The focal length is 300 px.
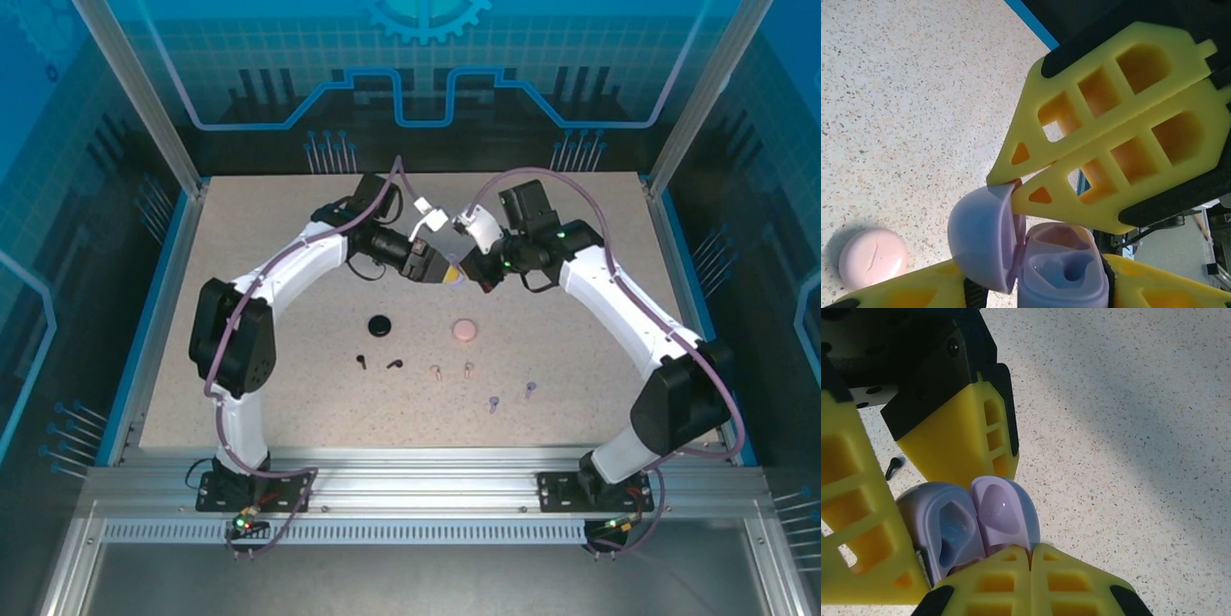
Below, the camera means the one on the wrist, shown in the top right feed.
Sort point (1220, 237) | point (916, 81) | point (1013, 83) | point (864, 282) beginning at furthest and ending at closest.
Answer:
point (1220, 237), point (1013, 83), point (916, 81), point (864, 282)

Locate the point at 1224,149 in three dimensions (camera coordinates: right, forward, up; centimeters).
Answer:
(4.4, 6.4, 0.1)

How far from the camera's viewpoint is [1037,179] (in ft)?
0.260

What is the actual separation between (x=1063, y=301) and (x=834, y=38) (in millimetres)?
334

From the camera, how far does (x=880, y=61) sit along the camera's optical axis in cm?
31.9

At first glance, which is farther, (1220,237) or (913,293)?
(1220,237)

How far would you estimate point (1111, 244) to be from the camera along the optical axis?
47.9cm

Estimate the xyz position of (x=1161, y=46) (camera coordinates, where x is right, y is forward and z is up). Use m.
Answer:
(0.031, 0.067, 0.024)

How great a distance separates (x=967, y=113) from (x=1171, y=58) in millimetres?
330

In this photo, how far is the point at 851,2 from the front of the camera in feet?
1.050

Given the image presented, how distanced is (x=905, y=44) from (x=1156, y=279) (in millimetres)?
362

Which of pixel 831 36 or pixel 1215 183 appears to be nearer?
pixel 1215 183

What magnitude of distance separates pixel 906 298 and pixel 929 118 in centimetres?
28.8

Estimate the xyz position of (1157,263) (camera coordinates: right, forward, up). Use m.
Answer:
(0.267, 0.590, -0.223)

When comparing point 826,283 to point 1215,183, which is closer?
point 1215,183

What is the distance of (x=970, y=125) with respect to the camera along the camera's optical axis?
0.375 meters

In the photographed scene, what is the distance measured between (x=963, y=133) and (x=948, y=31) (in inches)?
5.86

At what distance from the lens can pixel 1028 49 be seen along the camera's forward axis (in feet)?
1.747

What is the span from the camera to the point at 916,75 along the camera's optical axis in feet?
1.129

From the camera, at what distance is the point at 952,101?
367 millimetres

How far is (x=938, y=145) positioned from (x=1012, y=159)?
26.6 cm

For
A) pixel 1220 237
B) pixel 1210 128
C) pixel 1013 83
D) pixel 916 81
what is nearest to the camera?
pixel 1210 128

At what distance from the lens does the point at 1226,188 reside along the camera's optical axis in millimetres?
65
